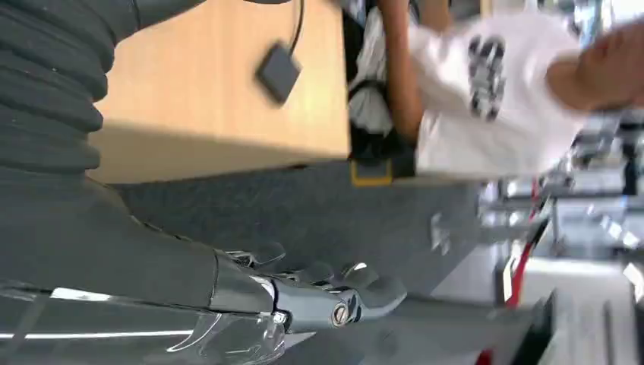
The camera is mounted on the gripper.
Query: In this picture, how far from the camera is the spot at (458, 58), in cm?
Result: approx. 72.8 cm
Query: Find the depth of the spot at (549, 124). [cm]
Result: approx. 67.0 cm
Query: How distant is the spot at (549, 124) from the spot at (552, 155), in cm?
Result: approx. 6.5 cm
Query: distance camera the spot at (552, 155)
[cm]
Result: approx. 67.9 cm
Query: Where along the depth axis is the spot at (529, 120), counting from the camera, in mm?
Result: approx. 677 mm
